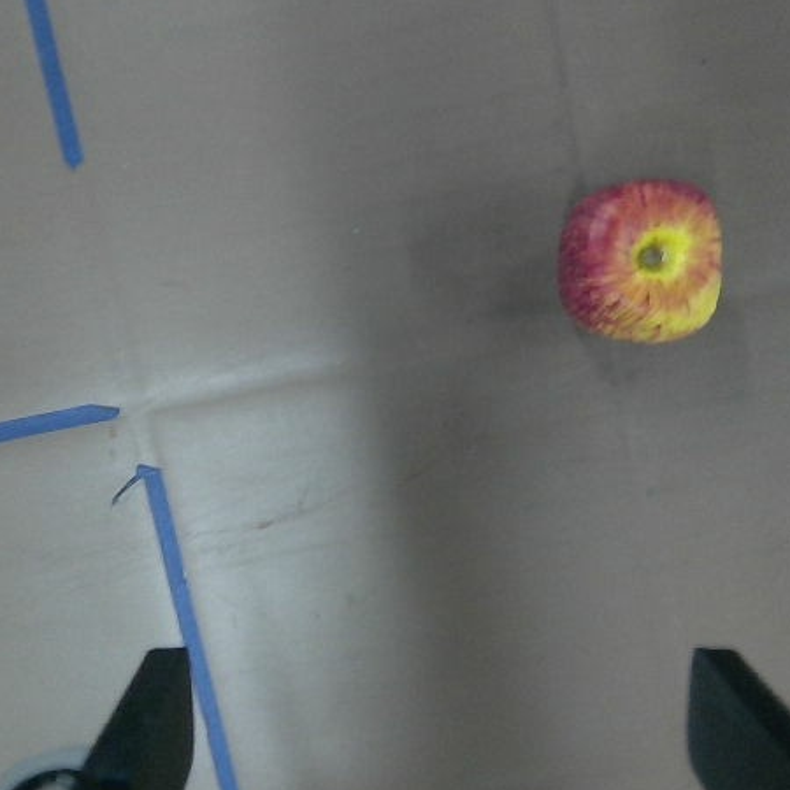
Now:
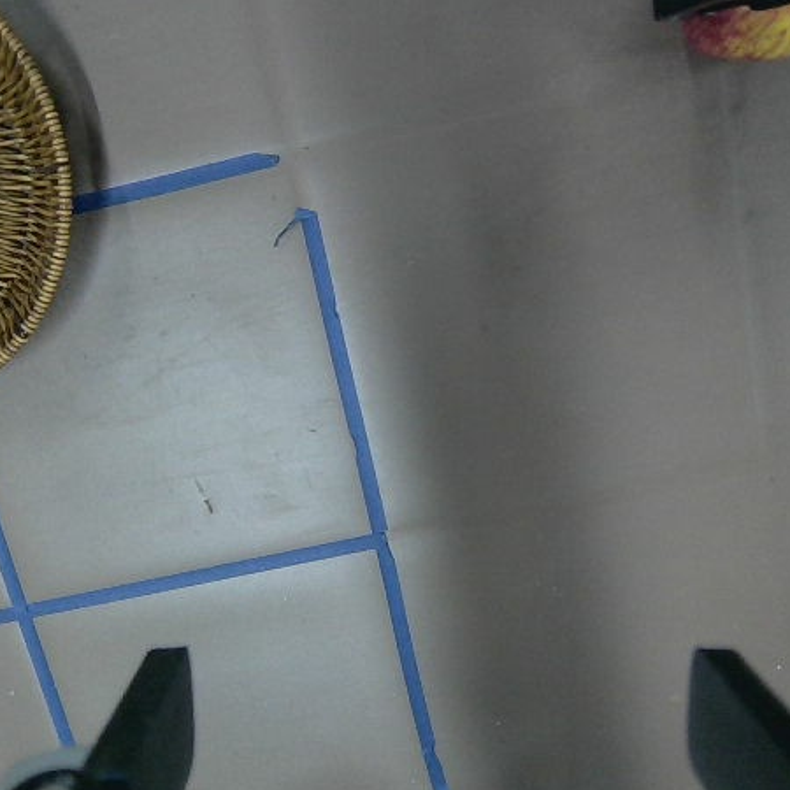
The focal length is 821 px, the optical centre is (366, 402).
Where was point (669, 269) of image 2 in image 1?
[559, 545]
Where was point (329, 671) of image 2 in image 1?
out of view
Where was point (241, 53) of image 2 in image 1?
[77, 300]
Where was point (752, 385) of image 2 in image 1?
[657, 674]
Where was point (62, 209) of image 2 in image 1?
out of view
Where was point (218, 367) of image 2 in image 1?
[52, 630]
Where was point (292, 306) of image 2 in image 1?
[134, 568]
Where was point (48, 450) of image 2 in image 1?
out of view
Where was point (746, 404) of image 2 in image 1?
[652, 695]
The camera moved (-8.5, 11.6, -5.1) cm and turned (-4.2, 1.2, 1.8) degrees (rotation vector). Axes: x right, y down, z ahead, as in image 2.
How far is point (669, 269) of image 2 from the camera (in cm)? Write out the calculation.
In image 1: (559, 545)
Lens distortion: small
With the camera's turn undone = (559, 545) rotated by (4.2, -1.2, -1.8) degrees = (543, 477)
Shift in y = 477 − 269 = 208 px
Pixels from centre = 477 − 402 = 75 px
Depth = (focal length × move down − pixels from centre × move ahead) ÷ shift = (821 × 11.6 − 75 × (-5.1)) ÷ 208 = (9523.6 − (-382.5)) ÷ 208 = 9906.1 ÷ 208 = 47.6 cm
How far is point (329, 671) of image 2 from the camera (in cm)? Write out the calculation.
In image 1: out of view, so can't triangulate
Depth ≈ 54.2 cm
